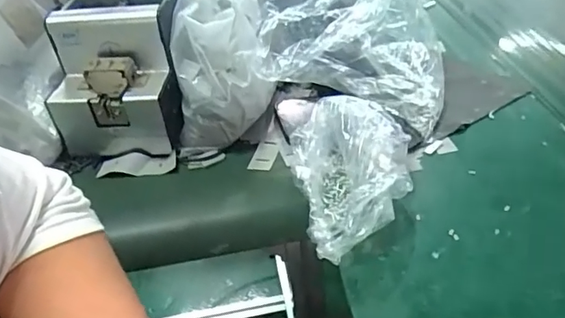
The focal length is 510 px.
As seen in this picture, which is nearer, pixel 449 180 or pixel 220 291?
pixel 449 180

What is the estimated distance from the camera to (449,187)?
1.671ft

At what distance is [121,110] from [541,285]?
42.9 cm

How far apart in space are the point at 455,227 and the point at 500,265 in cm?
5.1

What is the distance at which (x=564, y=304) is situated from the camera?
39.7 centimetres

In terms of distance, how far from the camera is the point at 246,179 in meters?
0.538

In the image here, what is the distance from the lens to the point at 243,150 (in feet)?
1.882

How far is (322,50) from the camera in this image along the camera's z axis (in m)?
0.570

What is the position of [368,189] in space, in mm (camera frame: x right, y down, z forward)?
(76, 27, 450)

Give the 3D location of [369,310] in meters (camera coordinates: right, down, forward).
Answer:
(0.070, 0.122, 0.414)

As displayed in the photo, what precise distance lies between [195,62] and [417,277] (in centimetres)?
31.1

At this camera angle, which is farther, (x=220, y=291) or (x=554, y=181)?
(x=220, y=291)

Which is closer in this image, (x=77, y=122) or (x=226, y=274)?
(x=77, y=122)

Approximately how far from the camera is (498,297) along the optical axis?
408 millimetres

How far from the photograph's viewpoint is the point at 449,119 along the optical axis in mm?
587

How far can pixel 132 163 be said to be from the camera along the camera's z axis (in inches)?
22.50

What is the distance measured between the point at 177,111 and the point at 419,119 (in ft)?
0.895

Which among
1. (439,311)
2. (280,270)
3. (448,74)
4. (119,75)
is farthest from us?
(280,270)

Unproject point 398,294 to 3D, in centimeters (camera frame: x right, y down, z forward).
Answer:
(9.5, 11.1, 42.0)

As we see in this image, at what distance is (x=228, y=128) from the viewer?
1.829ft

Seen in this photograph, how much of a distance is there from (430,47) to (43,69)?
0.497 meters

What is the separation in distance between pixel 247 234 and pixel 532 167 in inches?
11.80

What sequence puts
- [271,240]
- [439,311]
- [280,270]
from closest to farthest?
[439,311]
[271,240]
[280,270]
